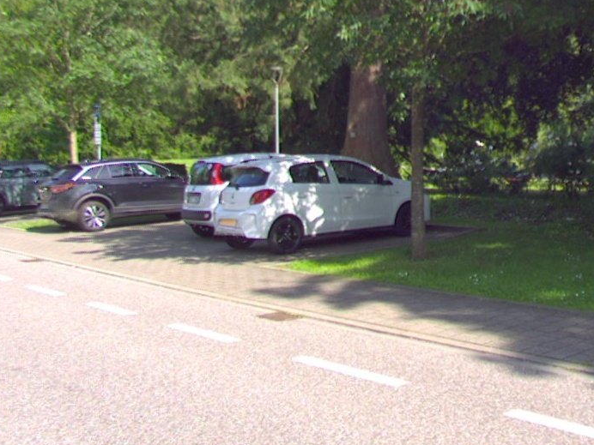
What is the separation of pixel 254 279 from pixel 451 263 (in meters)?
2.53

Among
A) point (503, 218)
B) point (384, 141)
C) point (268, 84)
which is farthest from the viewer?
point (384, 141)

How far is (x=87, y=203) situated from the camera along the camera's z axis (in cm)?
2028

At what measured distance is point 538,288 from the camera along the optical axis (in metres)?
8.78

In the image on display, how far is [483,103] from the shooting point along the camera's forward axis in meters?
25.5

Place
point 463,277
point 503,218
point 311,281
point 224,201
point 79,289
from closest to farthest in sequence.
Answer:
point 463,277 → point 311,281 → point 79,289 → point 224,201 → point 503,218

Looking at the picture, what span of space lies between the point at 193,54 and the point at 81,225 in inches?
437

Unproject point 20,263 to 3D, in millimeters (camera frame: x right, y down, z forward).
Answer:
(-4392, 617, 15350)

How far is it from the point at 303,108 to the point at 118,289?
27949 millimetres

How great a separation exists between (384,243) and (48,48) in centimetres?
1232

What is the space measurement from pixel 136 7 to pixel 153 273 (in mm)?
14037

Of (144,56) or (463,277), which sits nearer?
(463,277)

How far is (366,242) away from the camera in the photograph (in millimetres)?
14766

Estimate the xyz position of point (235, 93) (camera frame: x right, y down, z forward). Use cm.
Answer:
(-221, -479, 3341)

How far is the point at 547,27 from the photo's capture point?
10782 millimetres

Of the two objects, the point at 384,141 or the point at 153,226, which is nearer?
the point at 153,226

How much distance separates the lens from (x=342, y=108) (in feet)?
132

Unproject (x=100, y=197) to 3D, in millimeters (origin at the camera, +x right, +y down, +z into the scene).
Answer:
(-4218, -580, 20322)

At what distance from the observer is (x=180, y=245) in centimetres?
1641

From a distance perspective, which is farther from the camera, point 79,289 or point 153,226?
point 153,226

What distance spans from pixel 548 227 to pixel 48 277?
765 centimetres

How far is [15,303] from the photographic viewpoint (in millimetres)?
10593

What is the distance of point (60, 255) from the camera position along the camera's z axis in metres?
16.3
